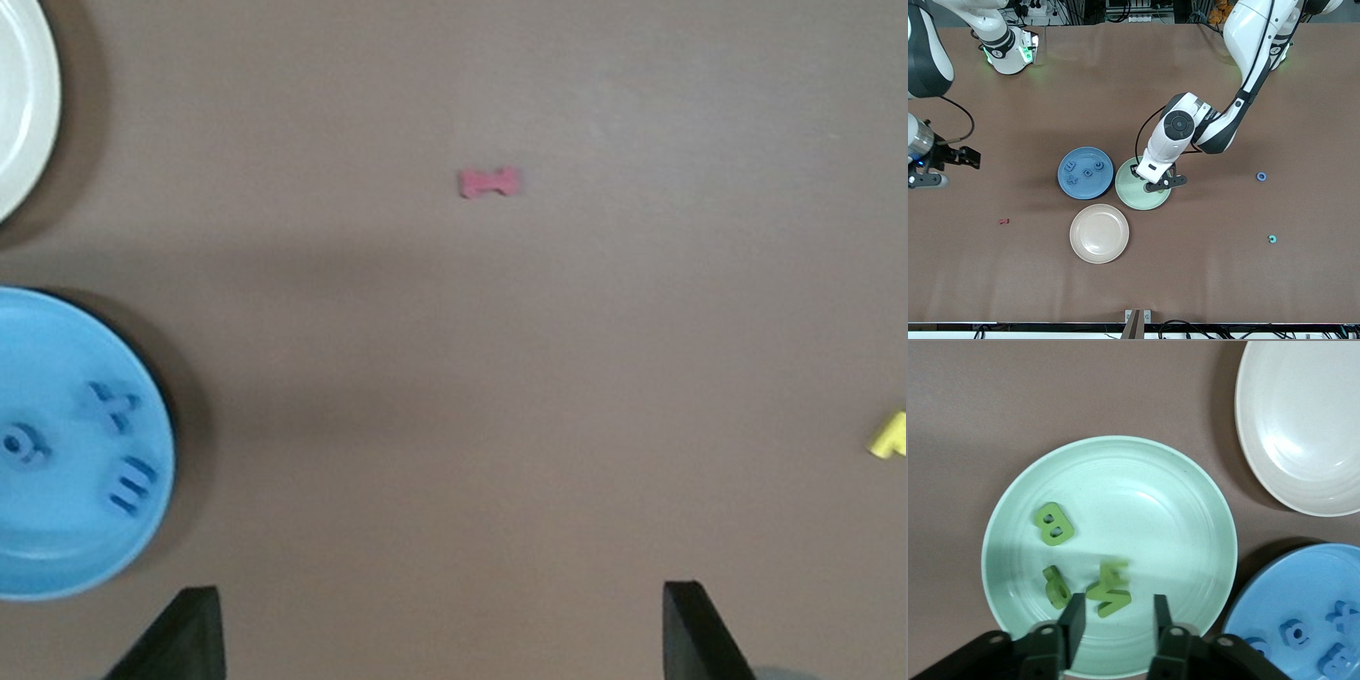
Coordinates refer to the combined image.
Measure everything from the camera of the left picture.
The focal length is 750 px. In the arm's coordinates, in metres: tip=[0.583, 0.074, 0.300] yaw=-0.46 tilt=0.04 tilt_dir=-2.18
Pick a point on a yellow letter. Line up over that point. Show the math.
Yellow letter: at (901, 431)
Where the gripper would land: (475, 339)
Offset right in the picture ≈ 0.271 m
Offset up in the picture ≈ -0.064 m
Picture right, in the arm's axes = (cos(yaw), sin(yaw)) = (cos(-0.46), sin(-0.46)) = (0.896, -0.444)
Picture up, in the arm's axes = (-sin(yaw), cos(yaw)) = (0.444, 0.896)
Move = offset right * picture right + offset up * picture up = 0.271 * (0.896, -0.444) + (-0.064) * (0.444, 0.896) = (0.214, -0.178) m
Target = tip + move = (0.583, 0.074) + (0.214, -0.178) = (0.797, -0.104) m
Length of the move = sqrt(0.214^2 + (-0.178)^2) = 0.278 m
Already lined up (within 0.02 m)? 0.278 >= 0.02, so no
